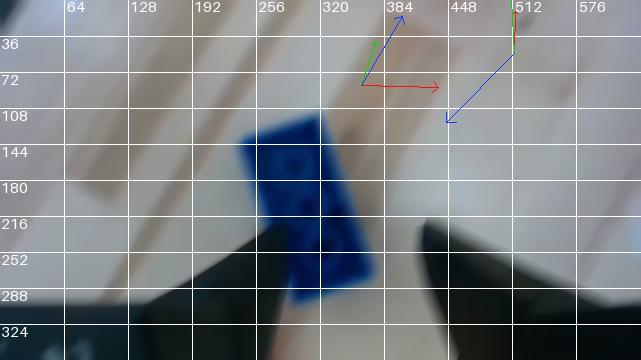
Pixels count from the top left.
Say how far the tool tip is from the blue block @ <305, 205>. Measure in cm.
2.2 centimetres.
